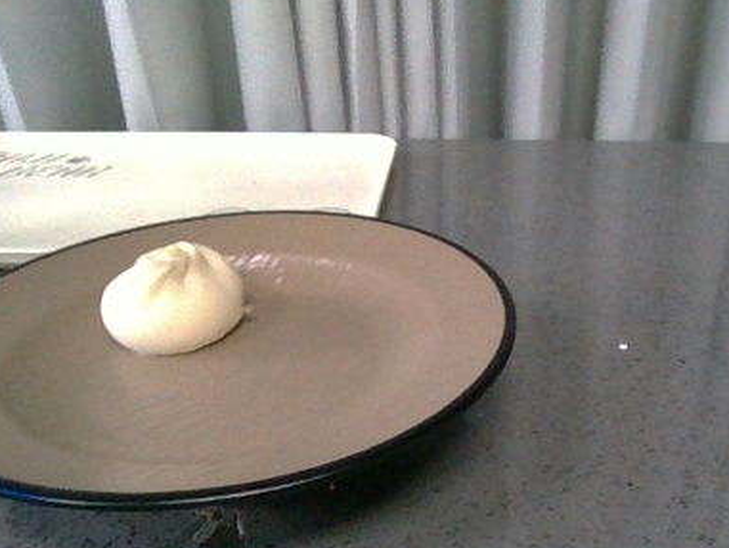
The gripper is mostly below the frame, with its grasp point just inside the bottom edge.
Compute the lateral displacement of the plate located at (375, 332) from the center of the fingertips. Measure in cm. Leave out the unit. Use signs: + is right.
-5
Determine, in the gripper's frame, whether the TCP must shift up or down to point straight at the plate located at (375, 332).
down
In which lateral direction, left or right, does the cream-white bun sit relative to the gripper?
left
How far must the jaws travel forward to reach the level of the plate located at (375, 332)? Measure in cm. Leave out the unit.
22
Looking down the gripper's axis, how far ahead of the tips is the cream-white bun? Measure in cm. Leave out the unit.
20
